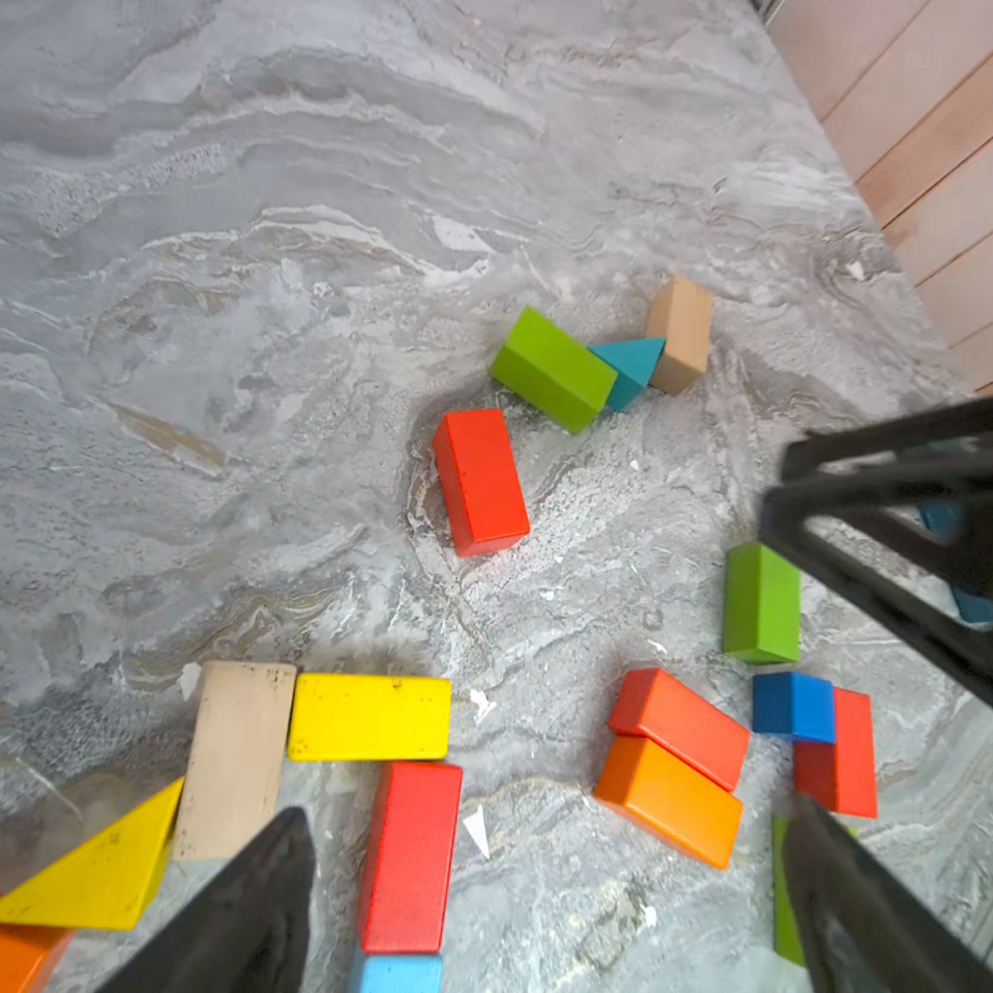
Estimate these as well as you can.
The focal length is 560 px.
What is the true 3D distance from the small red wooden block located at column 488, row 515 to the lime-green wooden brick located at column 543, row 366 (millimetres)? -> about 80 mm
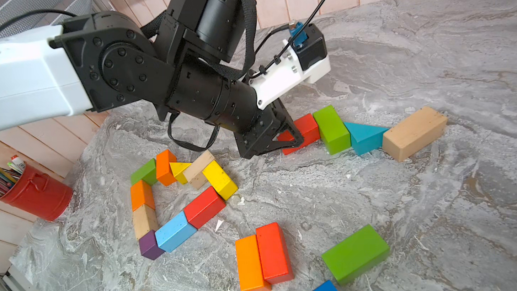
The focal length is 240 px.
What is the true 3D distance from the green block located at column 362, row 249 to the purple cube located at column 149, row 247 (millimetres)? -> about 294 mm
